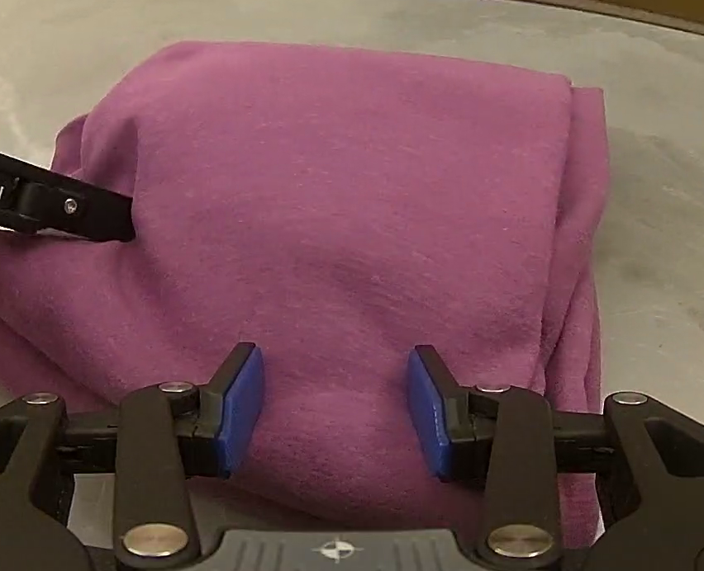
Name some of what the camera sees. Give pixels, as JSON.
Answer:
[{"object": "purple garment", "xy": [345, 241]}]

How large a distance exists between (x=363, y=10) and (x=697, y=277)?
0.325 m

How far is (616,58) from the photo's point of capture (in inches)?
14.46

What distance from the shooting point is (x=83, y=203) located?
0.188m

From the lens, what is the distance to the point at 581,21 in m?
0.414

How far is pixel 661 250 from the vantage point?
0.773 ft

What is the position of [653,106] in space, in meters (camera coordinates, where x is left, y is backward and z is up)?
(-0.177, -0.320, 0.100)

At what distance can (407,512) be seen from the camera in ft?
0.412

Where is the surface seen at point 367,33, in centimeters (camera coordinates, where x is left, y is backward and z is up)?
(-1.1, -40.4, 17.4)

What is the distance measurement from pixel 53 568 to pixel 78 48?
470mm

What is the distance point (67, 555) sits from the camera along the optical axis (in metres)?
0.054

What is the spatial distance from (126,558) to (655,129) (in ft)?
1.084

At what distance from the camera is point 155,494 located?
0.224 ft

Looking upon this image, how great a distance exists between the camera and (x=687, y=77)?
1.144ft
